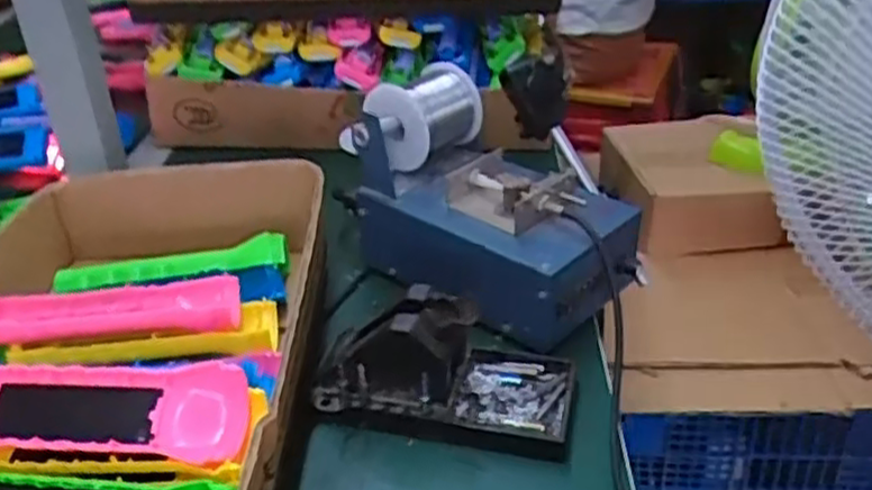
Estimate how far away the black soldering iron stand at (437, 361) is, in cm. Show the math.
Endpoints: (320, 361), (572, 408)
Actual size ≈ 15.5 cm
Size in pixels = sqrt((572 - 320)^2 + (408 - 361)^2) = 256 px
Focal length ≈ 810 px
Distance from the camera = focal length * actual size / size in pixels = 810 * 15.5 / 256 = 49.0 cm
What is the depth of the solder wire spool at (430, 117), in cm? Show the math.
Endpoints: (383, 136), (479, 90)
Actual size ≈ 8.2 cm
Size in pixels = sqrt((479 - 383)^2 + (136 - 90)^2) = 106 px
Distance from the camera = focal length * actual size / size in pixels = 810 * 8.2 / 106 = 62.7 cm
